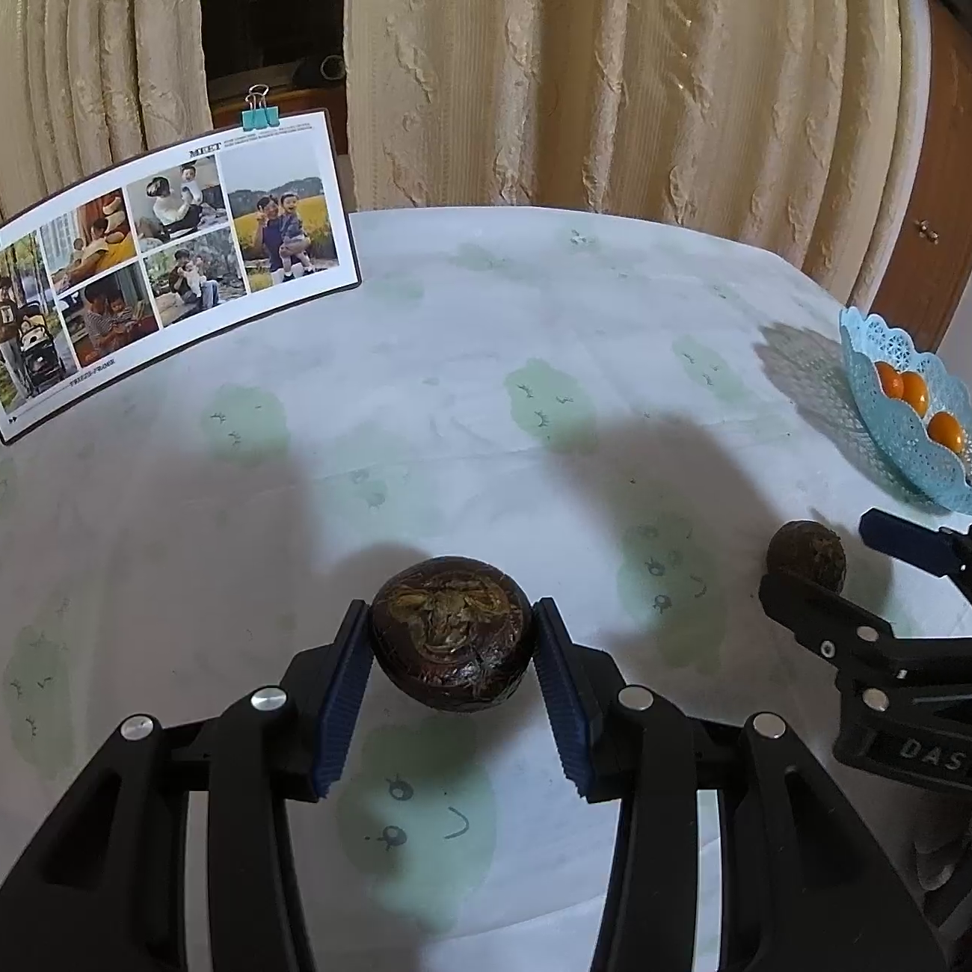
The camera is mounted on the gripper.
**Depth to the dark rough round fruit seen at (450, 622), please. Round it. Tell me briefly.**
The dark rough round fruit seen at (450, 622) appears at a camera distance of 10 centimetres.

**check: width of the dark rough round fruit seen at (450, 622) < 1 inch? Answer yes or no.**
No.

